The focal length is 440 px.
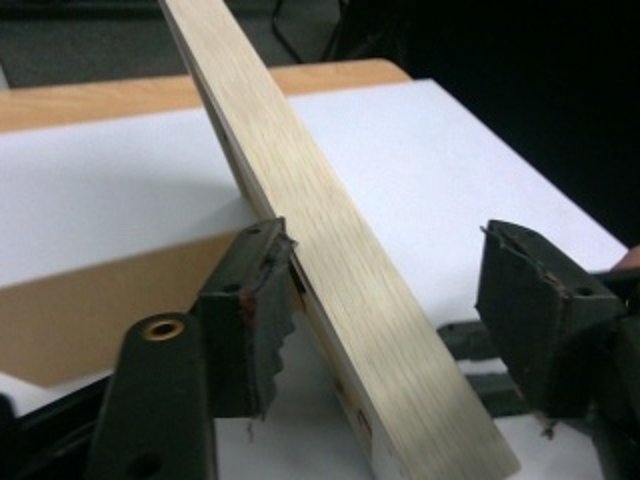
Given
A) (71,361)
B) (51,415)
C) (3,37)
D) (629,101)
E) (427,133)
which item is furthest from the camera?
(3,37)

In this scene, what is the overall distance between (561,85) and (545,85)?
0.049m

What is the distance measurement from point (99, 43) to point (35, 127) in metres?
1.421

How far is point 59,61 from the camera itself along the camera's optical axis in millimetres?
1443

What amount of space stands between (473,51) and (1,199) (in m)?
1.338

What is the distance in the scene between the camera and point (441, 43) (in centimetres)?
141.6

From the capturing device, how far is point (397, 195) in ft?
1.381

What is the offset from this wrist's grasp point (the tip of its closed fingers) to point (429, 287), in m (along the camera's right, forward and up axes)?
(0.074, 0.243, -0.031)

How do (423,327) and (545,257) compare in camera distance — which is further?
(423,327)

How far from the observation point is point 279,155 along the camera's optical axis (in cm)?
15.4

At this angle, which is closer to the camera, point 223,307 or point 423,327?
point 223,307

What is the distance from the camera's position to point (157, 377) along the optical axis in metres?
0.062

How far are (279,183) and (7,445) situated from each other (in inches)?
4.03

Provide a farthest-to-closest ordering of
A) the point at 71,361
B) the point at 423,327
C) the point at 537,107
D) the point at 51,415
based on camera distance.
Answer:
the point at 537,107, the point at 71,361, the point at 423,327, the point at 51,415

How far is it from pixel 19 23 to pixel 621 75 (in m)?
1.823

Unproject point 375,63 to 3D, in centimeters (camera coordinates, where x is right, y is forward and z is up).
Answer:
(8.1, 63.3, 26.0)

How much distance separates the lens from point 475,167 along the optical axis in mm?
489

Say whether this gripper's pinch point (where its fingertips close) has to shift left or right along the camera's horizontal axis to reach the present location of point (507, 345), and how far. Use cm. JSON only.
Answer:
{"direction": "right", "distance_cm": 2.1}

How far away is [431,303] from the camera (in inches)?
13.57

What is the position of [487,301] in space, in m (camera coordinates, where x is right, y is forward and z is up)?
(0.037, 0.094, -0.013)

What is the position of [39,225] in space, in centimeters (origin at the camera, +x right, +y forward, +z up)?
(-18.9, 30.4, 1.0)

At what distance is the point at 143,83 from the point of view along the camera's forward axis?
1.529ft

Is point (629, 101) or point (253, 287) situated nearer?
point (253, 287)

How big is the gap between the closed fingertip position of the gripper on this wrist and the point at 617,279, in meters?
0.149

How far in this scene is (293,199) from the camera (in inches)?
5.53

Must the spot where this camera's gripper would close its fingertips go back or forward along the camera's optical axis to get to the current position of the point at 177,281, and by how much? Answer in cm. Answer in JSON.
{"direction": "forward", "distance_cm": 16.7}

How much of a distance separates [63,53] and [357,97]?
1.376m
